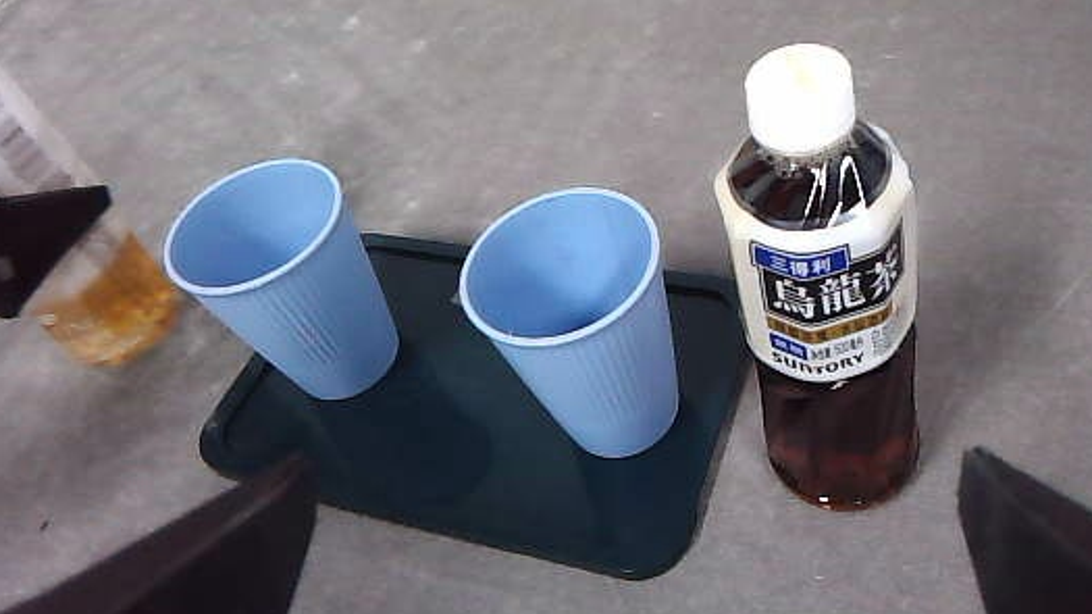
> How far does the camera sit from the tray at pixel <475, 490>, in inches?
I'd say 17.1 inches.
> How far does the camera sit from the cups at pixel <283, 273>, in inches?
I'd say 16.0 inches.
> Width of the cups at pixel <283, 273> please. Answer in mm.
Roughly 76 millimetres.
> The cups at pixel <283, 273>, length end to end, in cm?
I'd say 12.1 centimetres.
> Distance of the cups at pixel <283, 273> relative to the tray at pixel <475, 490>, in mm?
Around 130 millimetres, point to point.
